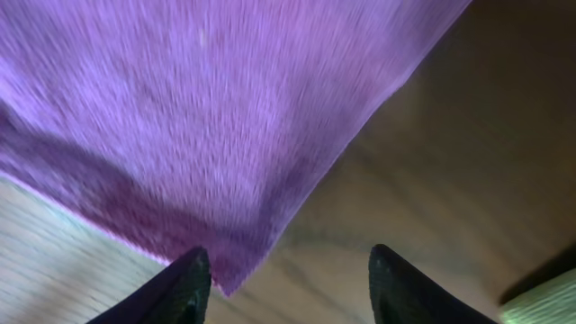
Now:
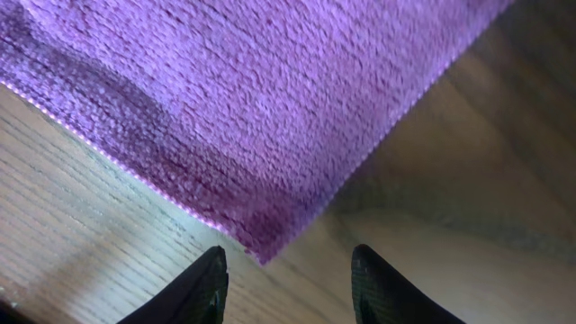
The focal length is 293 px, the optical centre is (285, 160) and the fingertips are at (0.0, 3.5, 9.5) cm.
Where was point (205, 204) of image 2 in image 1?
[175, 253]
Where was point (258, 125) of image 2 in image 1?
[215, 191]
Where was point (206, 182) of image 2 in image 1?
[174, 236]
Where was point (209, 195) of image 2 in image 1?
[177, 246]
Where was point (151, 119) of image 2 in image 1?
[125, 190]
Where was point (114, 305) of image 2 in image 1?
out of view
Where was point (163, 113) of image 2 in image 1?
[134, 185]
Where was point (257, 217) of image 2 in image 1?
[220, 259]
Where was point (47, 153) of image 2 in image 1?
[18, 219]
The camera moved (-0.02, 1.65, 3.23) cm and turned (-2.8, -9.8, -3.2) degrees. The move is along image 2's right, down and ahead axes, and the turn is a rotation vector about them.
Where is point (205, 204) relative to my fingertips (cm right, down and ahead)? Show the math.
Same point in image 1: (175, 253)
Lens distortion: small
Corrected for the turn = (175, 253) rotated by (2.8, 9.8, 3.2) degrees = (226, 229)
Disparity in y = 229 − 204 = 25 px
Pixels from centre = 229 − 160 = 69 px
Depth = (focal length × move down − pixels from centre × move ahead) / disparity = (293 × 1.65 − 69 × 3.23) / 25 = (483.45 − 222.87) / 25 = 260.58 / 25 = 10.4 cm
Right of the camera = (x − centre x) × depth / focal length = (205 − 285) × 10.4 / 293 = -2.8 cm
Down from the camera = (y − centre y) × depth / focal length = (204 − 160) × 10.4 / 293 = 1.6 cm
Offset = (right, down, depth) − fingertips = (-2.8, 1.6, 10.4) − (0.0, 3.5, 9.5) = (-2.8, -1.9, 0.9) cm
Between the fingers? no
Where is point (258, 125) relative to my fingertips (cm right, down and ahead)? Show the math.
Same point in image 1: (215, 191)
Lens distortion: small
Corrected for the turn = (215, 191) rotated by (2.8, 9.8, 3.2) degrees = (265, 173)
Disparity in y = 173 − 125 = 48 px
Pixels from centre = 173 − 160 = 13 px
Depth = (focal length × move down − pixels from centre × move ahead) / disparity = (293 × 1.65 − 13 × 3.23) / 48 = (483.45 − 41.99) / 48 = 441.46 / 48 = 9.2 cm
Right of the camera = (x − centre x) × depth / focal length = (258 − 285) × 9.2 / 293 = -0.8 cm
Down from the camera = (y − centre y) × depth / focal length = (125 − 160) × 9.2 / 293 = -1.1 cm
Offset = (right, down, depth) − fingertips = (-0.8, -1.1, 9.2) − (0.0, 3.5, 9.5) = (-0.8, -4.6, -0.3) cm
Between the fingers? no
